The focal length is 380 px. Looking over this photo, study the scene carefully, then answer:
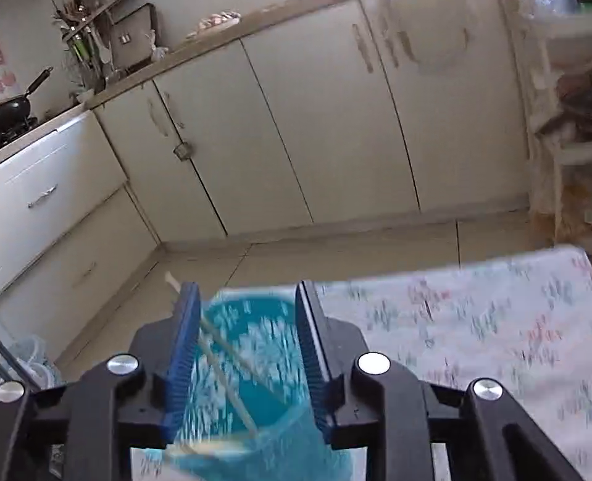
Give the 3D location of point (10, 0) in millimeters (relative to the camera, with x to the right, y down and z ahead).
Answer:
(-1481, -1246, 1271)

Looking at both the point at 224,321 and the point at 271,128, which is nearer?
the point at 224,321

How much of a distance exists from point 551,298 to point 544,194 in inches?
24.69

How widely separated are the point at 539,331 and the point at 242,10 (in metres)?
1.60

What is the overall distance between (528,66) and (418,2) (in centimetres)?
32.9

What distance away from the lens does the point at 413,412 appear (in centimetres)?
6.8

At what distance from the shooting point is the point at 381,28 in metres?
0.85

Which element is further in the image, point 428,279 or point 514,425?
point 428,279

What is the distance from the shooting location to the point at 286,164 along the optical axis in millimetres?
1209

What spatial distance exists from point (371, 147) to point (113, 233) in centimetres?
102.7

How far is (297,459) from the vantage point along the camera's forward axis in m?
0.20

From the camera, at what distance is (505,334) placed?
1.067 feet

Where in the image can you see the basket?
[262,411]

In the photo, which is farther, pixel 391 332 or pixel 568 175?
pixel 568 175

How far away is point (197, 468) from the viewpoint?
0.17 meters

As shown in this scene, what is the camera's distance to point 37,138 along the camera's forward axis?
104.3 centimetres

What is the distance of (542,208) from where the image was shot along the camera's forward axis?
83.4cm

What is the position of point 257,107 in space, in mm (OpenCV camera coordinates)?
(-113, -404, 1108)
